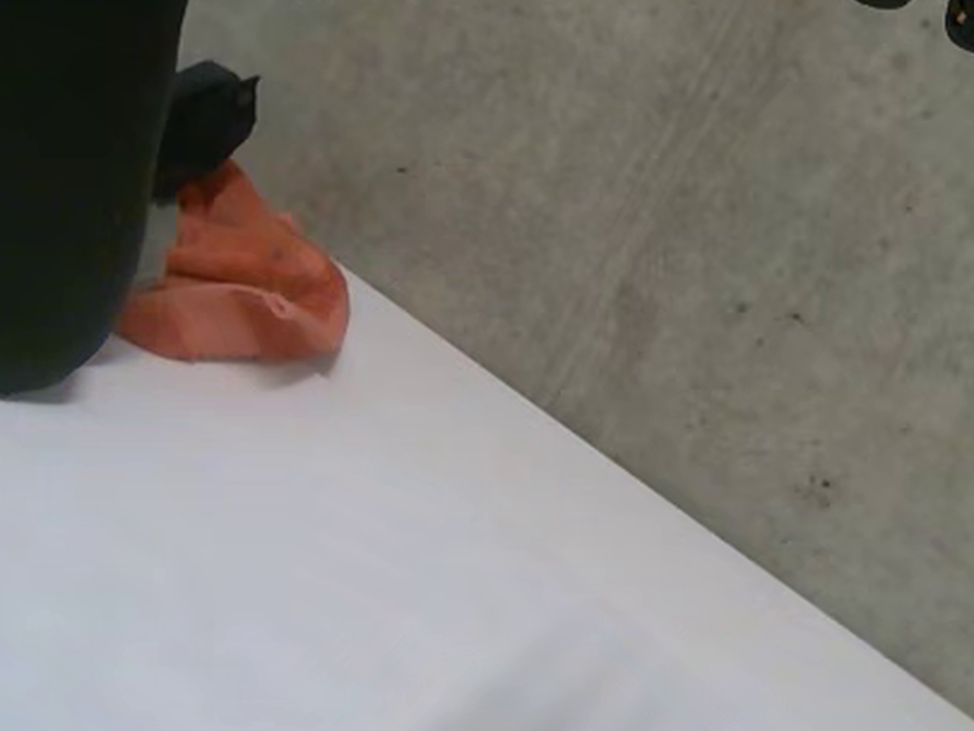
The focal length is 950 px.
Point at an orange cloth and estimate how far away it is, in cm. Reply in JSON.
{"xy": [239, 294], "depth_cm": 54.7}
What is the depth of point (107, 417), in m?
0.458
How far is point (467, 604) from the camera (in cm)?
46.6
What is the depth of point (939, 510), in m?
0.630
